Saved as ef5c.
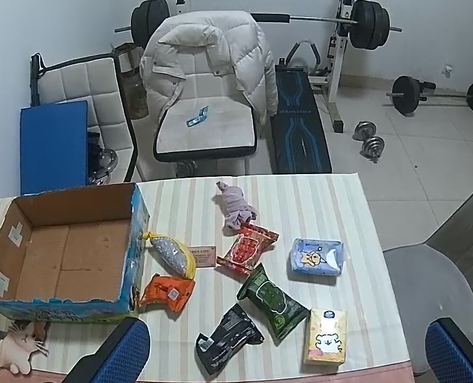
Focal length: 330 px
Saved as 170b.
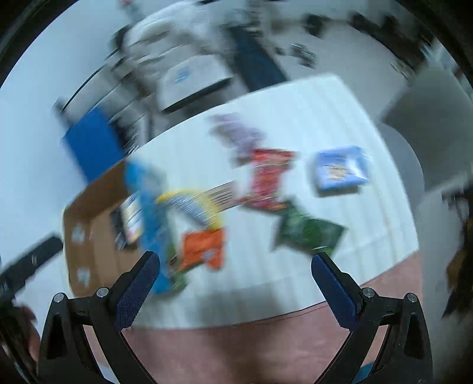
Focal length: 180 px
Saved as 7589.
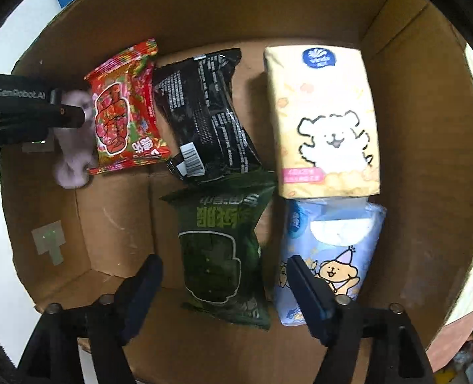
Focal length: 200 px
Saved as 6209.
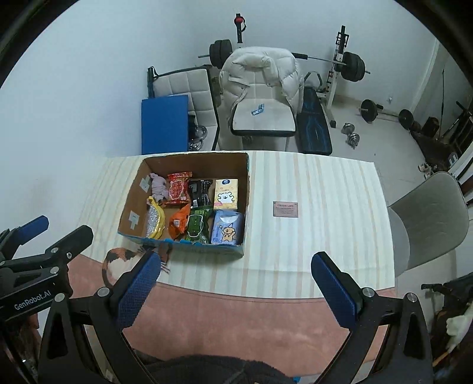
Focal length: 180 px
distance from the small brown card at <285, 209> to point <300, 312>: 12 inches
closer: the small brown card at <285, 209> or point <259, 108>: the small brown card at <285, 209>
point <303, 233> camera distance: 19 inches
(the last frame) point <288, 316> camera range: 15 inches
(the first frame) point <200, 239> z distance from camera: 27 inches
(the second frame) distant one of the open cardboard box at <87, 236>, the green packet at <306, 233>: the open cardboard box
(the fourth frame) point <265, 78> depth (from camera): 43 inches
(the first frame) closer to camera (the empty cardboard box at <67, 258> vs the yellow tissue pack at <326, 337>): the yellow tissue pack
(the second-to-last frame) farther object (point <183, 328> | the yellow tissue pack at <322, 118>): point <183, 328>
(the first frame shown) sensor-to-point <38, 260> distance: 26 inches
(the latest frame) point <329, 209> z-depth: 20 inches
